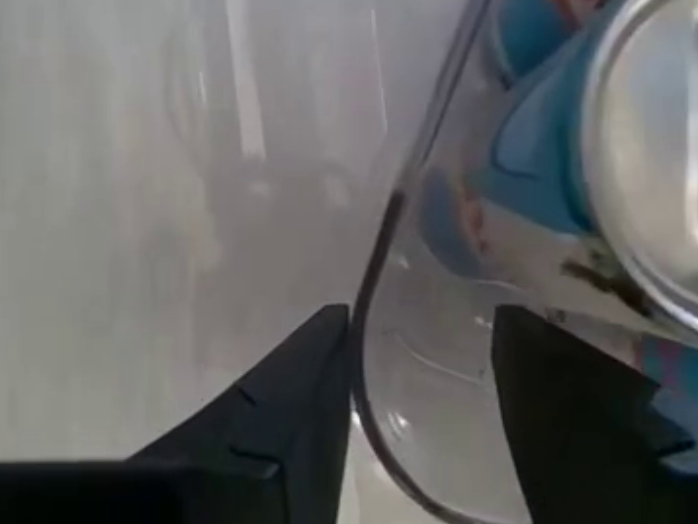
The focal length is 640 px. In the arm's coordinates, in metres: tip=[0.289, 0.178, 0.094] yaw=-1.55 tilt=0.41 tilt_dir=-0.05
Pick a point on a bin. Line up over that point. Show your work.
Bin: pixel (409, 292)
Spot straight below the gripper: (393, 294)
Gap right in the image ≈ 0.006 m
Gap up in the image ≈ 0.001 m
Image right, in the arm's axes = (cos(yaw), sin(yaw)) = (cos(-1.55), sin(-1.55)) = (0.021, -1.000)
Image up, in the arm's axes = (-sin(yaw), cos(yaw)) = (1.000, 0.021)
Move = gap right * image right + gap up * image up = 0.006 * (0.021, -1.000) + 0.001 * (1.000, 0.021) = (0.001, -0.006) m
Target = tip + move = (0.289, 0.178) + (0.001, -0.006) = (0.290, 0.172) m
Distance to move = sqrt(0.001^2 + (-0.006)^2) = 0.006 m
Lined up already (within 0.02 m)? 0.006 < 0.02, so yes
